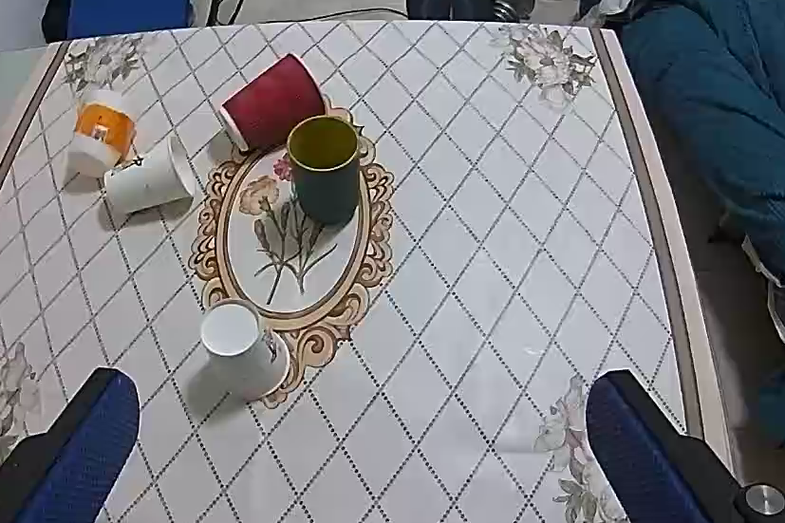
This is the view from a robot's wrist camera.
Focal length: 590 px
Mirror this picture across its horizontal midline: is the white cup seen at (251, 362) now left or right of centre?

left

To back away from the white cup seen at (251, 362), should the gripper move toward the right or left side of the image?

right

